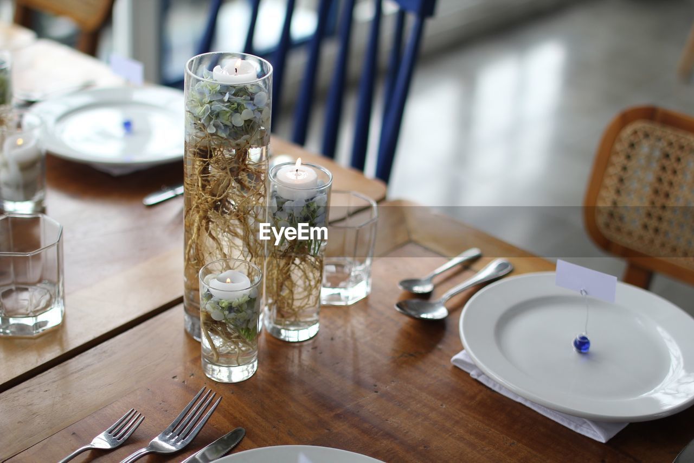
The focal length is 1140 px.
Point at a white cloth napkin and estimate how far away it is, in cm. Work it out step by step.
Location: (561, 418)
Opposite edges: (450, 361), (612, 436)
Apparent span = √((612 − 450)² + (436 − 361)²) = 179 px
Physical span ≈ 18.2 cm
Distance = focal length × physical span ÷ apparent span = 1140 × 18.2 ÷ 179 = 115.9 cm
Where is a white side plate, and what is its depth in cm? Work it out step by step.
Location: (108, 131)
Opposite edges: (30, 110), (182, 126)
Apparent span = √((182 − 30)² + (126 − 110)²) = 153 px
Physical span ≈ 21.9 cm
Distance = focal length × physical span ÷ apparent span = 1140 × 21.9 ÷ 153 = 163.2 cm
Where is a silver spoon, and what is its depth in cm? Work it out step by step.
Location: (438, 304)
Opposite edges: (402, 312), (510, 262)
Apparent span = √((510 − 402)² + (312 − 262)²) = 119 px
Physical span ≈ 13.8 cm
Distance = focal length × physical span ÷ apparent span = 1140 × 13.8 ÷ 119 = 132.2 cm
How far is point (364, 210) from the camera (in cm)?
134.7
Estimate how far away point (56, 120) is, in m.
1.613
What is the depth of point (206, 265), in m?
1.159
